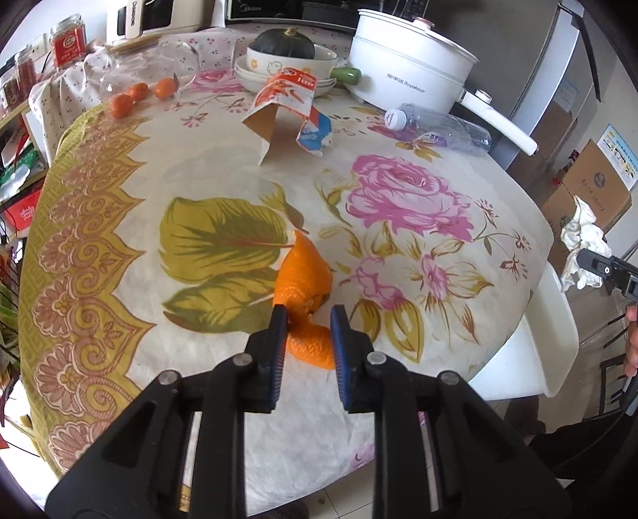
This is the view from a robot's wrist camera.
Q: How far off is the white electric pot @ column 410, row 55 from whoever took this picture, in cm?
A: 25.2 centimetres
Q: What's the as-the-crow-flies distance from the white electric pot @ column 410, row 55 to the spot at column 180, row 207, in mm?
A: 368 millimetres
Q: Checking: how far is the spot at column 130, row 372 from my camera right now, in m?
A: 0.111 metres
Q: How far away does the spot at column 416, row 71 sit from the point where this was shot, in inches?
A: 10.6 inches
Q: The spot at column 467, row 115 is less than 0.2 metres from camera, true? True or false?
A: False
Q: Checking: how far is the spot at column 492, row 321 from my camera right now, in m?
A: 0.173 metres
